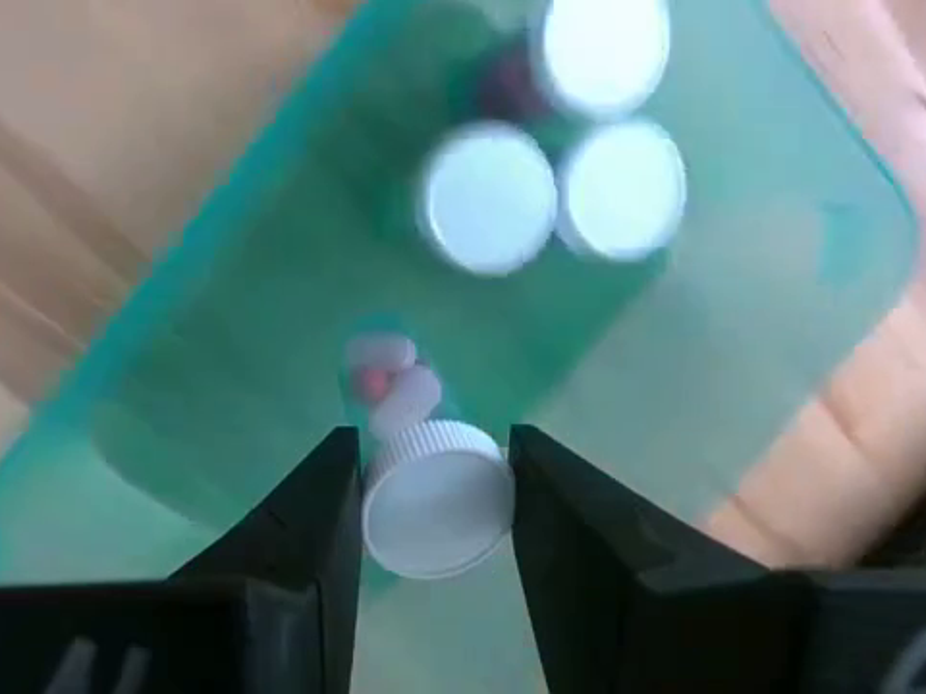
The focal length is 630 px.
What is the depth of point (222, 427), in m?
0.18
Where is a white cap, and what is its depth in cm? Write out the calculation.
Pixel: (438, 480)
Endpoints: (438, 421), (438, 577)
Size in the image = 577 - 421 = 156 px
Physical size ≈ 2.4 cm
Depth = focal length * physical size / size in the image = 630 * 2.4 / 156 = 9.7 cm
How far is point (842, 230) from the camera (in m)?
0.21
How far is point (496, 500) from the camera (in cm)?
9.5
